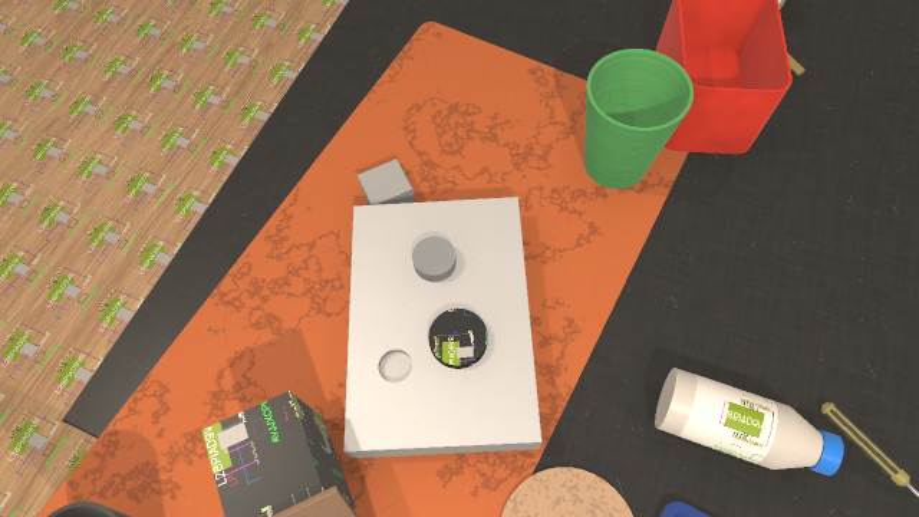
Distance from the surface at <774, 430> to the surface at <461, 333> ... 0.236 meters
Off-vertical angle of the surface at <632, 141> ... 7 degrees
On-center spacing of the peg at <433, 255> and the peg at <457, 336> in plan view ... 0.072 meters
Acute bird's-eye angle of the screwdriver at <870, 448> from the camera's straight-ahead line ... 33 degrees
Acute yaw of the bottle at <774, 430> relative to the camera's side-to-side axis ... 21 degrees
